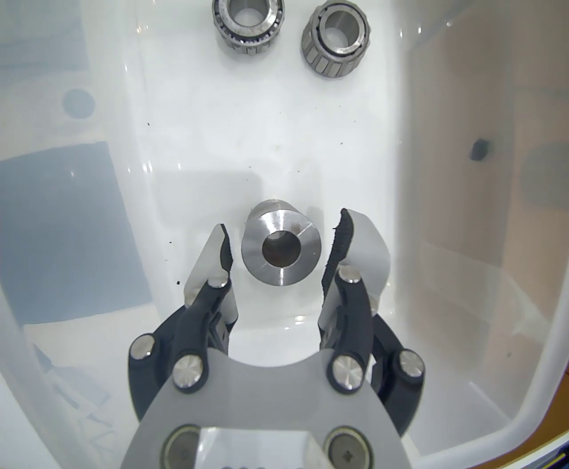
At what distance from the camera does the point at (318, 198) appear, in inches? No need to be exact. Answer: I'd say 6in.
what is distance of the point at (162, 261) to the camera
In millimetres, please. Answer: Approximately 149mm.
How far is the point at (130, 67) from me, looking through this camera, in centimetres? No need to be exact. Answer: It's 12cm away.
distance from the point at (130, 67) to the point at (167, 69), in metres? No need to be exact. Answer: The distance is about 0.02m.
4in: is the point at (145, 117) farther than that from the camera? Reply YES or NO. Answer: YES
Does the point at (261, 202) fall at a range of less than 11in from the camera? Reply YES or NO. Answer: YES
